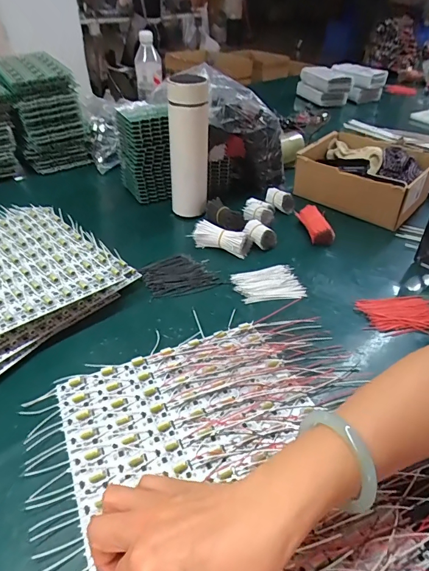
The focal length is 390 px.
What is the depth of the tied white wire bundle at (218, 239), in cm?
62.2
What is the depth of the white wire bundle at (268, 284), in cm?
55.4
